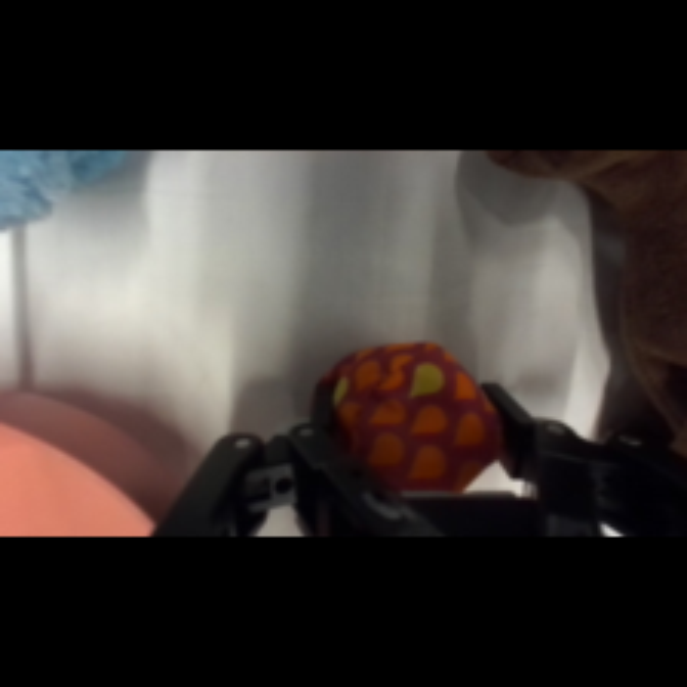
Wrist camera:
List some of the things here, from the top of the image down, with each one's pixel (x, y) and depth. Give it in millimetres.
1. blue fluffy toy: [32, 182]; 87 mm
2. brown plush toy: [648, 188]; 123 mm
3. pink plate: [44, 492]; 152 mm

